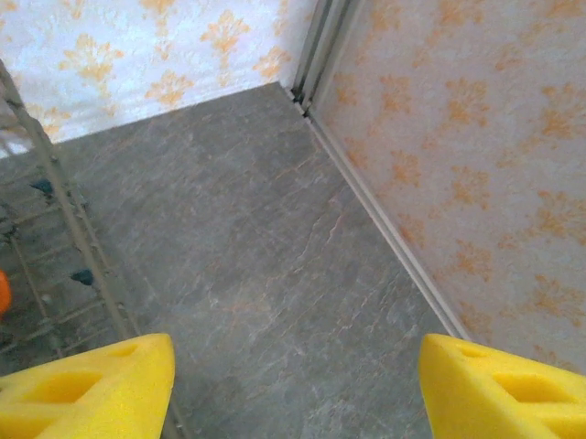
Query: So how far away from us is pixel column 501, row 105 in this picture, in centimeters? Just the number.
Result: 33.2
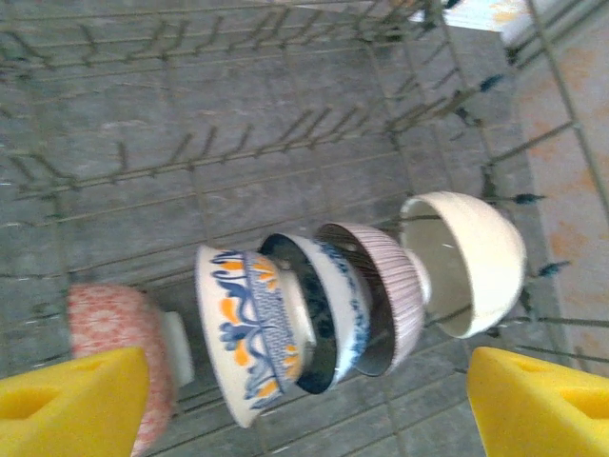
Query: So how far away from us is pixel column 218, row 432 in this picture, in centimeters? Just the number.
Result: 30.7
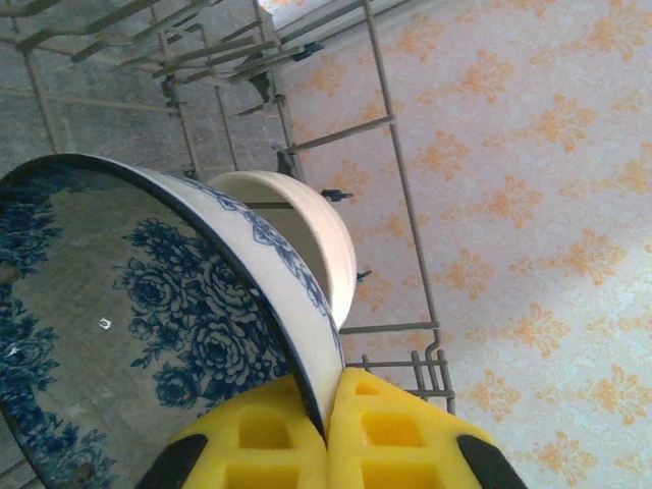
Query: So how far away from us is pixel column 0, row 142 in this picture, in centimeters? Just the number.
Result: 20.4
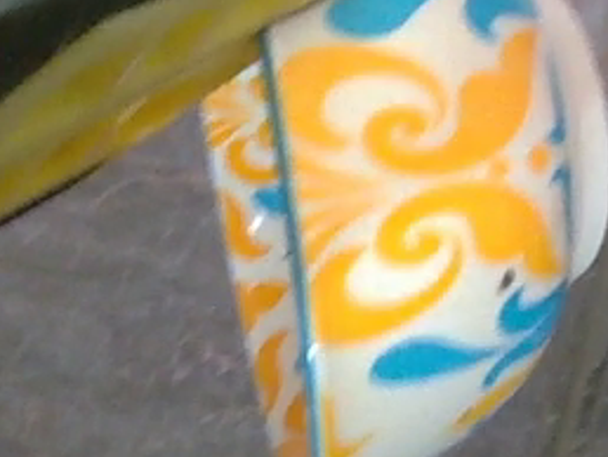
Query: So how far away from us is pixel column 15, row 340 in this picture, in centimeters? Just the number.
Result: 53.6
